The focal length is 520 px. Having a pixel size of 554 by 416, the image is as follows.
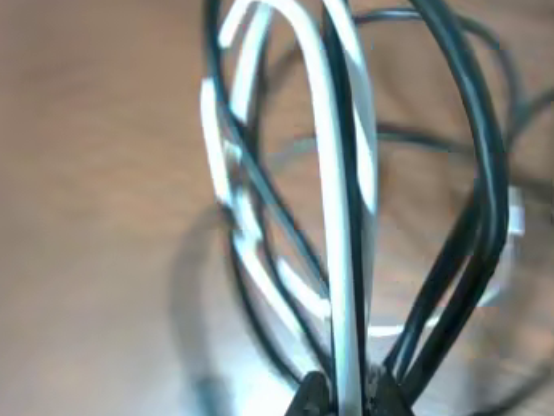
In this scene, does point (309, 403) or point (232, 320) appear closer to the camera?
point (309, 403)

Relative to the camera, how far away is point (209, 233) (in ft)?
1.03

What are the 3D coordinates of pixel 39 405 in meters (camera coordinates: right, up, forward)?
(-0.151, -0.128, 0.348)

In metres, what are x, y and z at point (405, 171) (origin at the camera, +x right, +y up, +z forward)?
(0.069, 0.020, 0.274)

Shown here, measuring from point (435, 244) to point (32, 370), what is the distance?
271 millimetres

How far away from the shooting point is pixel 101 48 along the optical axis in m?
0.36

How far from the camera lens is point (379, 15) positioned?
288mm

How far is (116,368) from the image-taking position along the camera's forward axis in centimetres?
32.9

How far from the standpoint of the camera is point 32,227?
366 mm

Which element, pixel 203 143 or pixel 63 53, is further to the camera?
pixel 63 53

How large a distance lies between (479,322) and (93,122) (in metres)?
0.27

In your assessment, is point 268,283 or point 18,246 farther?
point 18,246

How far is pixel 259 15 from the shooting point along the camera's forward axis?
312mm

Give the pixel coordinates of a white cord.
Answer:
[342, 220]

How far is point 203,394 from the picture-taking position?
11.98 inches

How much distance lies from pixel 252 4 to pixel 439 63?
0.396 feet

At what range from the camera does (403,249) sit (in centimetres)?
26.9

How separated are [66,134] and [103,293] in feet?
0.36
